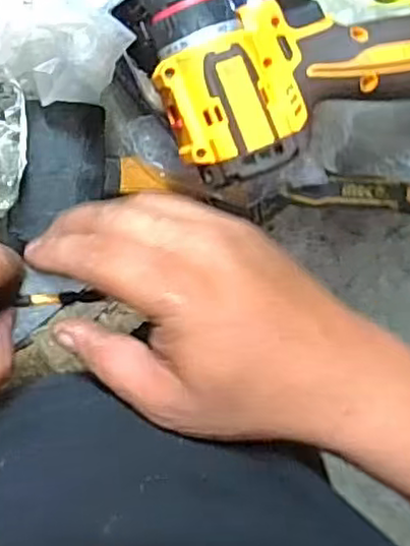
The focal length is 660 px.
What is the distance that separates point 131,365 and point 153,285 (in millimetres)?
40

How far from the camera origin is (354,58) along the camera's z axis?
0.374 meters

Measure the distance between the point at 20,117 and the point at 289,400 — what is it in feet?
0.778

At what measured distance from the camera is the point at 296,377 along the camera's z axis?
27.5 cm

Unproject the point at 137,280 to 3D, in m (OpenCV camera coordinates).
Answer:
(-0.027, 0.002, 0.268)

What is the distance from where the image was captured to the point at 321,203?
1.694 ft

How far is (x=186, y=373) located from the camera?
10.68 inches

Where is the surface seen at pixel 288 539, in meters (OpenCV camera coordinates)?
(0.026, 0.088, 0.264)

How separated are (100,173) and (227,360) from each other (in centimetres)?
21.3

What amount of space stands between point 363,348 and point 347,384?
1.8 centimetres

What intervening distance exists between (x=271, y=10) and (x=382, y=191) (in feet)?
0.665

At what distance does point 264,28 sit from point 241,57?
2.9cm

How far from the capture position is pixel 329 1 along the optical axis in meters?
0.436

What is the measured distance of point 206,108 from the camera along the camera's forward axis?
1.146 feet

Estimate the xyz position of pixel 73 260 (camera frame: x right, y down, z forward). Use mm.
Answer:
(-55, -5, 278)

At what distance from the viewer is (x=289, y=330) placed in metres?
0.275

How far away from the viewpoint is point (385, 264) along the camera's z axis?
4.788ft

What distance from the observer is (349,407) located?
280mm
